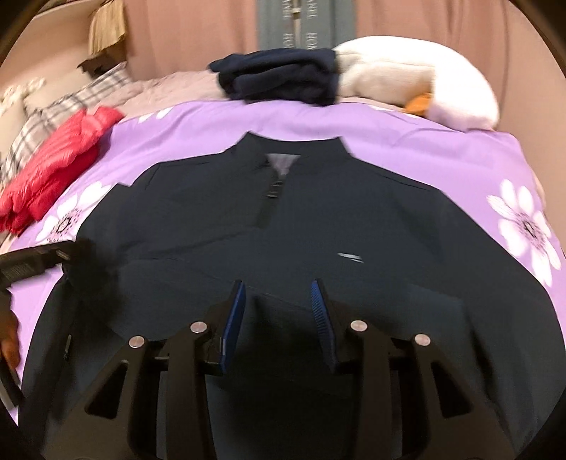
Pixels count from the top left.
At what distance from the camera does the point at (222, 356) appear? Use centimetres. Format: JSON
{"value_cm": 6.4}
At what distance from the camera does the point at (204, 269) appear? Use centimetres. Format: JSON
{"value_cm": 19.3}
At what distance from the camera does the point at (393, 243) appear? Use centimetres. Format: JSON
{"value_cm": 19.8}
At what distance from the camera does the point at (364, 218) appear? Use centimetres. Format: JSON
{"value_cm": 22.7}
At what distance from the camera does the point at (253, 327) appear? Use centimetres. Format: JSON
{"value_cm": 15.0}
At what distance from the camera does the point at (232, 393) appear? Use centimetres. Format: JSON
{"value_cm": 11.4}
